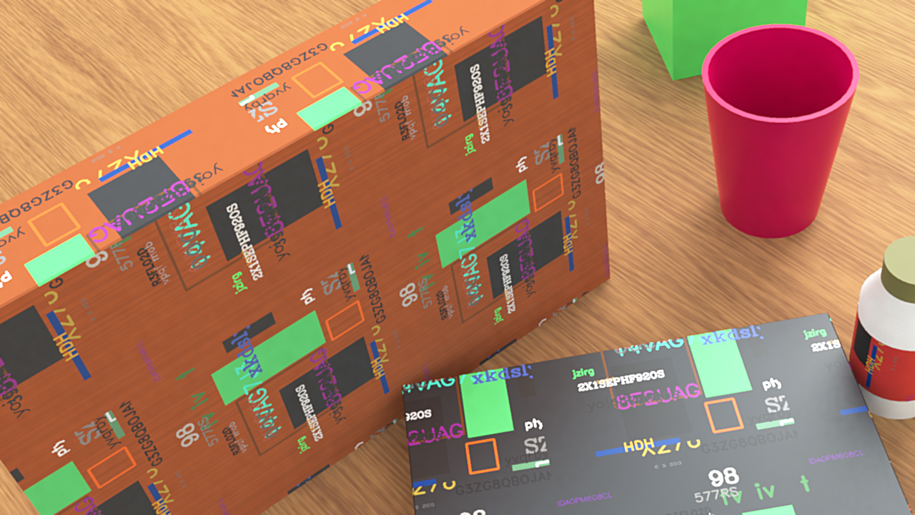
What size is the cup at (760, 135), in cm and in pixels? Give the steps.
Actual span ≈ 11.7 cm
Edge pixels: (733, 226), (795, 25)
Span in pixels = √((795 - 733)² + (226 - 25)²) = 210 px
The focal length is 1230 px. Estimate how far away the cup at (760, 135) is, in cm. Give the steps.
Distance = focal length · actual span / span in pixels = 1230 · 11.7 / 210 = 68.5 cm
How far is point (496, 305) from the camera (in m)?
0.64
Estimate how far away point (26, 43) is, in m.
0.93
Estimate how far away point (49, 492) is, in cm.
52.1
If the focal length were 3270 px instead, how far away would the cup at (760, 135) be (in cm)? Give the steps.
Distance = focal length · actual span / span in pixels = 3270 · 11.7 / 210 = 182.2 cm
